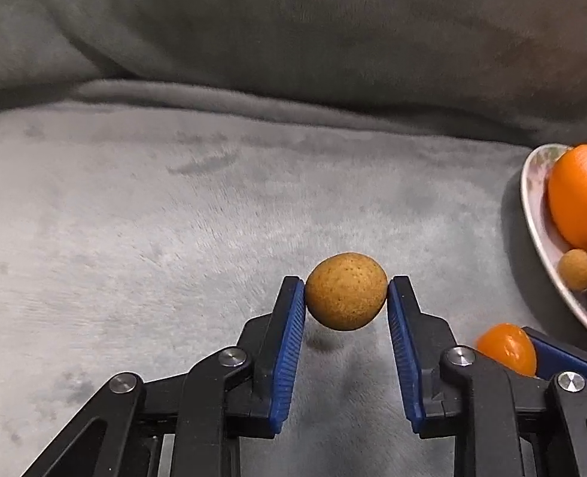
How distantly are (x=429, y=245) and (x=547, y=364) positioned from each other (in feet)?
0.292

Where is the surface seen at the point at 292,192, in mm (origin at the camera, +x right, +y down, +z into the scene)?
(-1, -24, 189)

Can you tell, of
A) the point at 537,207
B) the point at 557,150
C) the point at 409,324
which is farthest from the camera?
the point at 557,150

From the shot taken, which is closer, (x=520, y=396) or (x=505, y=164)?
(x=520, y=396)

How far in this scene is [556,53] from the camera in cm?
17.8

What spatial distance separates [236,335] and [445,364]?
0.090 meters

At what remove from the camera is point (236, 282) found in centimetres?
15.7

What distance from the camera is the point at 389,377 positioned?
145 millimetres

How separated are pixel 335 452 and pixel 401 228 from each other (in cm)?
11.8

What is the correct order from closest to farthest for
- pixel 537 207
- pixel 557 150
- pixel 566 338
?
pixel 566 338 → pixel 537 207 → pixel 557 150

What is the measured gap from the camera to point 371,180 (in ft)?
0.671

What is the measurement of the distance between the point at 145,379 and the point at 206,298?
0.043 metres

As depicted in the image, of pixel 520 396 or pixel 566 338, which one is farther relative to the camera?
pixel 566 338

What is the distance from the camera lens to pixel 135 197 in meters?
0.169

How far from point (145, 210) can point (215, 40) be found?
0.329 feet

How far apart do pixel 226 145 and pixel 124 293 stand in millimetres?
99

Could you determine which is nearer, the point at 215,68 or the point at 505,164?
the point at 215,68

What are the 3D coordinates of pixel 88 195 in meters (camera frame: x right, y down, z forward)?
(-0.103, -0.018, 0.163)

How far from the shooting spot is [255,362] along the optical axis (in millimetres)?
87

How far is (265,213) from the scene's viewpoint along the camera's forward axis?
0.587 feet

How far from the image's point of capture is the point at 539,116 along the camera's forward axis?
240 mm

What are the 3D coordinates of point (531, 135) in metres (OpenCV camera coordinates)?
(0.199, -0.083, 0.255)

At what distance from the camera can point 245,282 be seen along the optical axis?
0.516 feet
